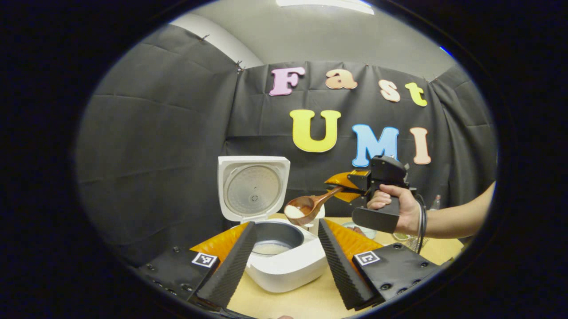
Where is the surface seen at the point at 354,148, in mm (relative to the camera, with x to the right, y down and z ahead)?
(462, -97, 855)

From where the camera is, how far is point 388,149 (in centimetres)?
76.3

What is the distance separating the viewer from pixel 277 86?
101.7cm

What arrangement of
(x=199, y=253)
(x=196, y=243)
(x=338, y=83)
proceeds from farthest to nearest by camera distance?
(x=338, y=83) > (x=196, y=243) > (x=199, y=253)

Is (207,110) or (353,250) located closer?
(353,250)

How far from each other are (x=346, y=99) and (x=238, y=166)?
918 millimetres

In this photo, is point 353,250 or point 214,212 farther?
point 214,212

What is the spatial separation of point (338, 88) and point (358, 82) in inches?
7.37

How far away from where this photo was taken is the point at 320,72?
92.4 cm

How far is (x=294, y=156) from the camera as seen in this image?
3.133 feet

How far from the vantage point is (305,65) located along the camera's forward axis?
3.139 ft

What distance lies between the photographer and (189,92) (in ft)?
2.16

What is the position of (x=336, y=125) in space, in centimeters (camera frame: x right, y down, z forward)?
(34.5, -28.0, 88.4)

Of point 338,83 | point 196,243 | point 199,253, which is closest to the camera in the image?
point 199,253

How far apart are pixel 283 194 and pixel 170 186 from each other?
2.137ft

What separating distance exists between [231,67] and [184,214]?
1.42 meters

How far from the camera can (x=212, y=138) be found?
3.008 ft

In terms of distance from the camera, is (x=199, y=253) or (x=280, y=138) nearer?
(x=199, y=253)

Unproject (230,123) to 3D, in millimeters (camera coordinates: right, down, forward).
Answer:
(-449, -357, 1067)

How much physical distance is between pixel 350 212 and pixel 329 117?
0.77m

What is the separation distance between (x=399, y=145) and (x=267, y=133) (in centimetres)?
96.6

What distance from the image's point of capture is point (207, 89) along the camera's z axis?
80.0 cm

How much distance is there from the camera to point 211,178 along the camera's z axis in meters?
0.92
